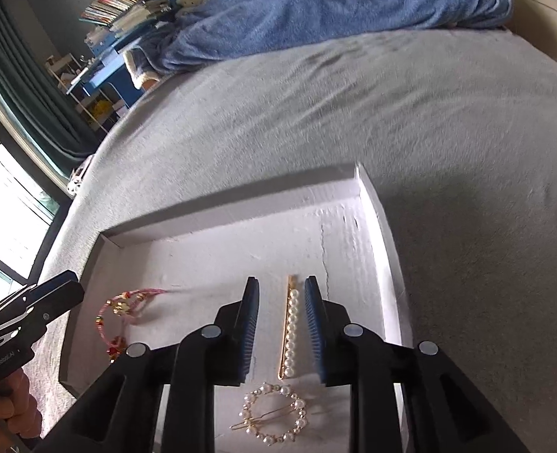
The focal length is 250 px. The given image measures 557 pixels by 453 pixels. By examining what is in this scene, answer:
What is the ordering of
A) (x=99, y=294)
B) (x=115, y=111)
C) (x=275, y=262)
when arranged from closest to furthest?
(x=275, y=262) < (x=99, y=294) < (x=115, y=111)

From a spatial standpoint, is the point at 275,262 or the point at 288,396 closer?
the point at 288,396

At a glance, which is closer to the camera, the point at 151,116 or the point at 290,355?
the point at 290,355

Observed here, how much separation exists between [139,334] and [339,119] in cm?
30.2

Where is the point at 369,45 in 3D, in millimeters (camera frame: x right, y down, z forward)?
(194, -386, 395)

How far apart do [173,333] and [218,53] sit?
32.70 inches

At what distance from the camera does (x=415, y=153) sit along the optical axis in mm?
192

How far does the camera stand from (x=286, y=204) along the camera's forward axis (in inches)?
7.49

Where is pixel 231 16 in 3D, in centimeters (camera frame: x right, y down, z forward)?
(-16.0, -70.9, 59.5)

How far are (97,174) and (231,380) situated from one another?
0.590 metres

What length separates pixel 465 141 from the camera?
17.7 centimetres

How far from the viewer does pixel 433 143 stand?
19.0 centimetres

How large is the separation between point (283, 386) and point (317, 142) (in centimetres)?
22.3

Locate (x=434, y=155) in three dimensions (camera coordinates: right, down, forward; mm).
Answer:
(139, -63, 182)

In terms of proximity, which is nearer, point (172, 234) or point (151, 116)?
point (172, 234)

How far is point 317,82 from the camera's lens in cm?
33.1

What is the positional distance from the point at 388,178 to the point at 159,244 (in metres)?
0.227

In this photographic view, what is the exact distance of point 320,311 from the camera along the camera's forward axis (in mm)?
90

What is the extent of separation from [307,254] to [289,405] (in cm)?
10.1

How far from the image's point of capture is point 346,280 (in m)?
0.148

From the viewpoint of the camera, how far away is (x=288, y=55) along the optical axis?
19.94 inches

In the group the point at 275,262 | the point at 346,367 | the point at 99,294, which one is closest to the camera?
the point at 346,367

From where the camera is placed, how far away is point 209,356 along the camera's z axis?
69 millimetres
